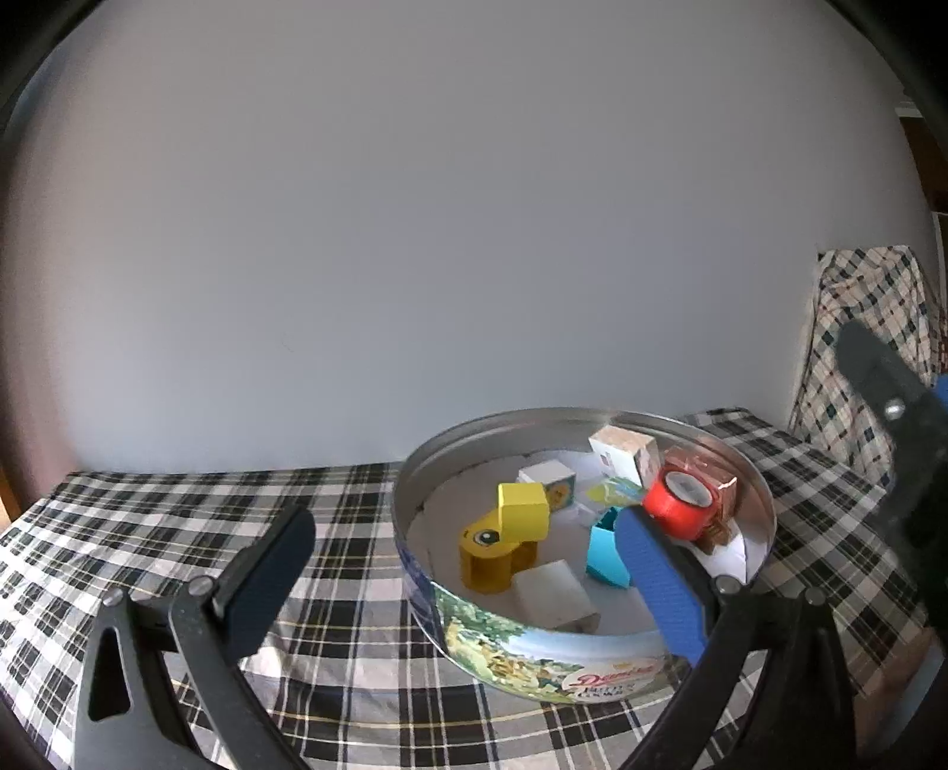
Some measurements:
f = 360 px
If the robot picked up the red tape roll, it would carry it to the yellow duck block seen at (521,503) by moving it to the left in the frame.
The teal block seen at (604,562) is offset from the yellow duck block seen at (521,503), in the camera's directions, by 53 mm to the right, 40 mm down and 6 mm back.
